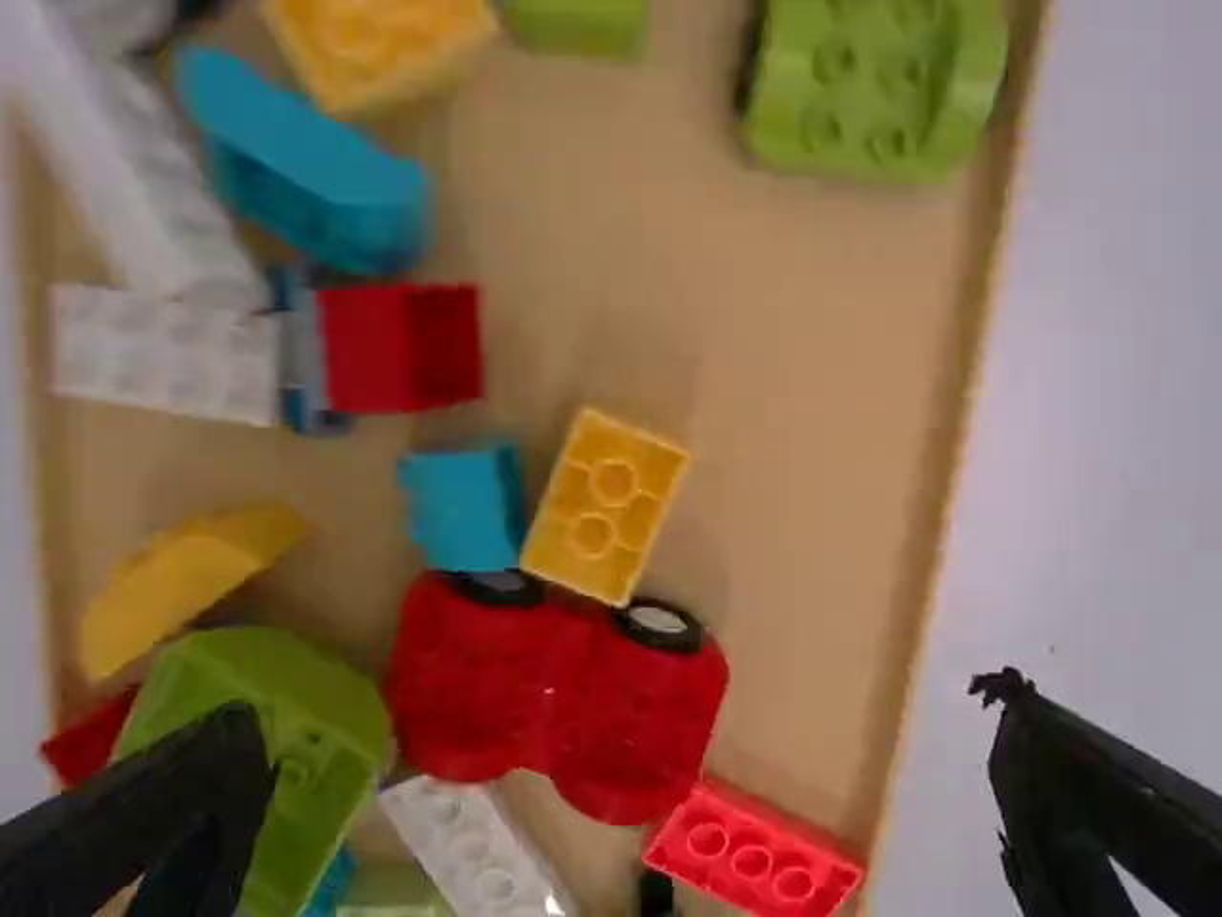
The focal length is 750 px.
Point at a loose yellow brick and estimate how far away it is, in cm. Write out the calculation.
Pixel: (606, 509)
Edges: (569, 586), (636, 426)
Size in pixels = sqrt((636 - 569)**2 + (586 - 426)**2) = 173 px
Real size ~ 4.8 cm
Depth = focal length * real size / size in pixels = 750 * 4.8 / 173 = 20.8 cm
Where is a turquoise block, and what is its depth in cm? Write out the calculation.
Pixel: (464, 509)
Edges: (409, 515), (526, 502)
Size in pixels = sqrt((526 - 409)**2 + (515 - 502)**2) = 118 px
Real size ~ 3.3 cm
Depth = focal length * real size / size in pixels = 750 * 3.3 / 118 = 21.0 cm
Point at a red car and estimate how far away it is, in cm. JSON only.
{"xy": [558, 700], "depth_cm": 21.2}
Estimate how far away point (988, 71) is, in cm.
17.1
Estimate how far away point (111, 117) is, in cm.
16.8
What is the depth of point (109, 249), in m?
0.168
